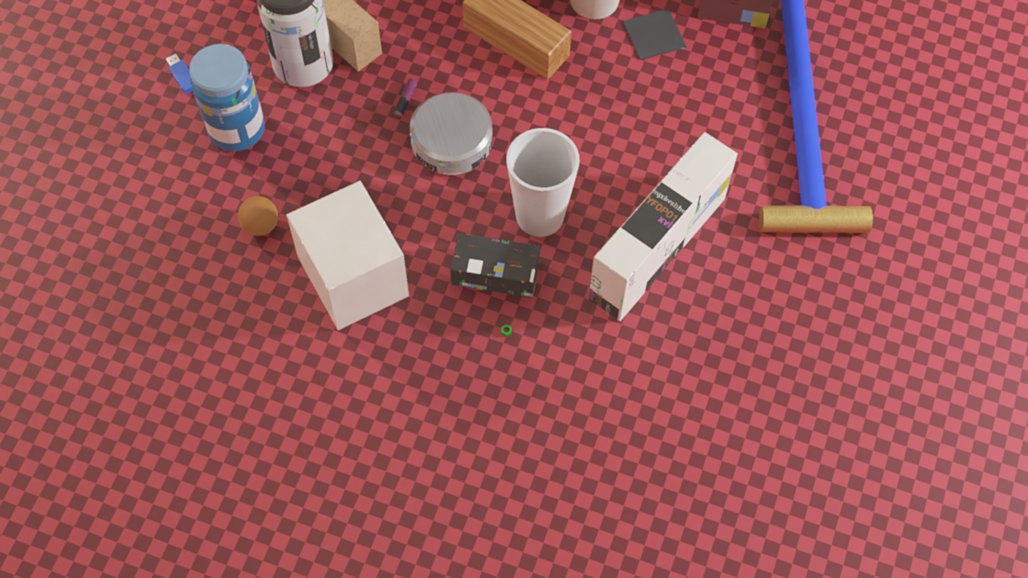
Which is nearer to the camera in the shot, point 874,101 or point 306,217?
point 306,217

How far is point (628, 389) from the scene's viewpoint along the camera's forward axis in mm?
1383

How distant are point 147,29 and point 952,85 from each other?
879mm

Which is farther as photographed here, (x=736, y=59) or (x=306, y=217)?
(x=736, y=59)

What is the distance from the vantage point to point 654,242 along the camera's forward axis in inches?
53.18

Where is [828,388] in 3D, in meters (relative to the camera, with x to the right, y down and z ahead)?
(0.305, 0.097, 1.385)

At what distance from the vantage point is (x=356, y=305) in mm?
1382

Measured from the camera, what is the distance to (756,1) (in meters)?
1.536

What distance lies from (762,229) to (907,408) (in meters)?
0.228

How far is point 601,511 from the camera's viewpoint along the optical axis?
4.359 ft

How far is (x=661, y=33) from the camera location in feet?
5.144

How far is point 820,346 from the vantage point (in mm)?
1405

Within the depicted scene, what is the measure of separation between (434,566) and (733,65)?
0.637 metres

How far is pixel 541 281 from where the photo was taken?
56.46 inches

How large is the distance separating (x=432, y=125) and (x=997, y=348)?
0.609 m

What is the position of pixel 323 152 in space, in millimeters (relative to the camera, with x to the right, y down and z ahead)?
(-200, -144, 1499)
